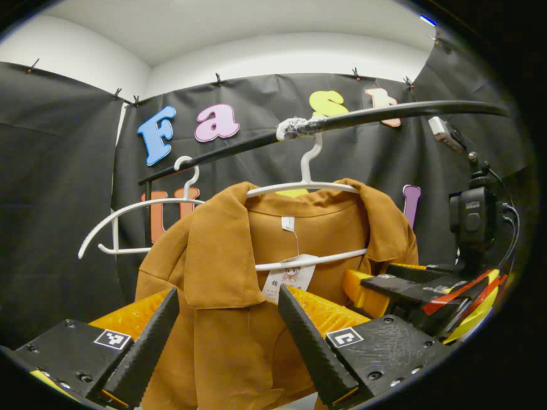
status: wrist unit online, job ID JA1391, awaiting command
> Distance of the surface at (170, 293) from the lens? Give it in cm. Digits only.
11.6
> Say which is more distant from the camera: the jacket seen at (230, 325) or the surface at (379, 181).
surface at (379, 181)
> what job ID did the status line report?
JA1391
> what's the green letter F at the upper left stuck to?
The F is blue, on a black backdrop
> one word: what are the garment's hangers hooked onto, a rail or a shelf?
Rail
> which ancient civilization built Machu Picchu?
The Inca
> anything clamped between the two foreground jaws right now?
No, the jaws are open with nothing clamped between them.
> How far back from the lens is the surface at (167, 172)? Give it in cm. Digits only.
35.0
